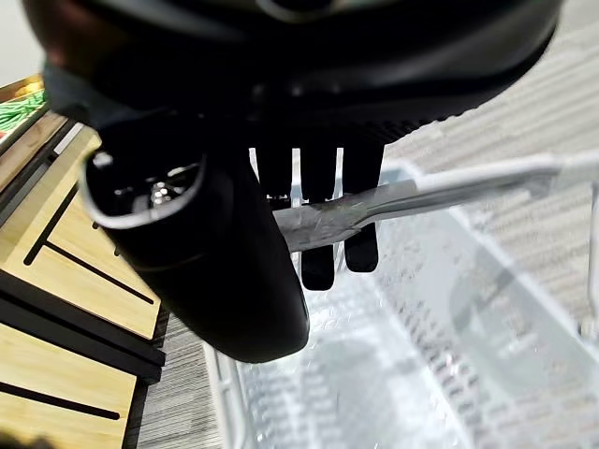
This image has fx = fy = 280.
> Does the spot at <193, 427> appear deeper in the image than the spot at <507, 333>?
Yep
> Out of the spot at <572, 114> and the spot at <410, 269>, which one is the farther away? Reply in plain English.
It would be the spot at <572, 114>.
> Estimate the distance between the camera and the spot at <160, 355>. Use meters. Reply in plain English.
I'd say 0.837 meters.
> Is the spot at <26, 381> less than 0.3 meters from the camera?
Nope
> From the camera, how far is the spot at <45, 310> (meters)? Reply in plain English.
Estimated at 0.612 meters.
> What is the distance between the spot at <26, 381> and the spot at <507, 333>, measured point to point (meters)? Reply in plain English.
About 0.790 meters apart.
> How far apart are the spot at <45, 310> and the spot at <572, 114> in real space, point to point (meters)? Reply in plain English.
Roughly 1.511 meters.
